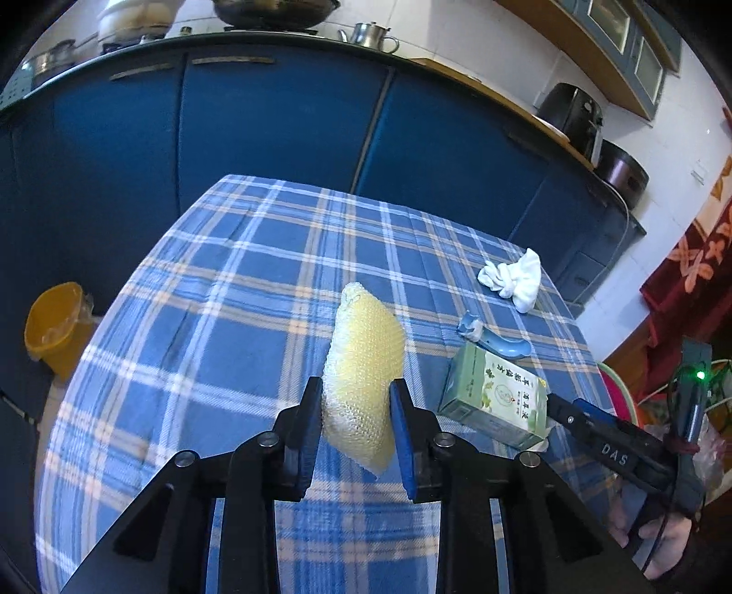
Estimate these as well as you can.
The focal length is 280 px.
When the white tissue located at (519,279) is moved to the yellow sponge located at (364,357), does it go right or left in the photo?
Answer:
left
With the yellow sponge located at (364,357) as the destination, does the white tissue located at (519,279) travel closer to the camera or farther from the camera?
Answer:
closer
Is the gripper opening of 7 centimeters too narrow to fit around the yellow sponge located at (364,357)? Write 1 for yes and 0 for no.
Answer:
0
